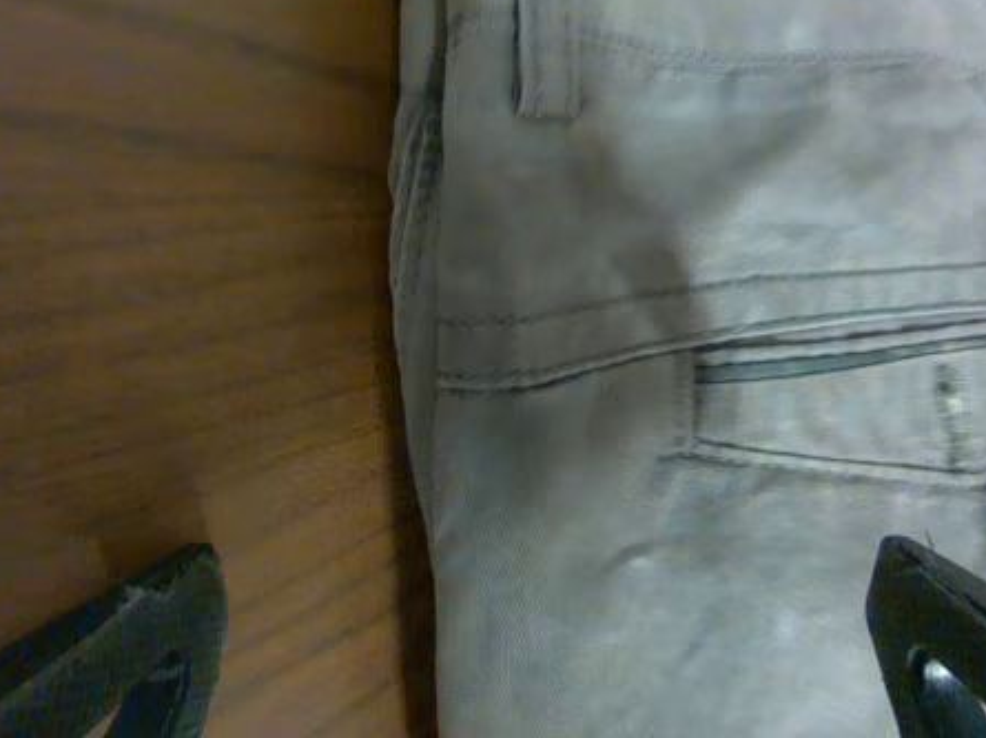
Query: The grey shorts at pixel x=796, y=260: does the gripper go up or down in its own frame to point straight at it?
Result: Up
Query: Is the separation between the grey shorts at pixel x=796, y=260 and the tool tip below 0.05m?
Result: No
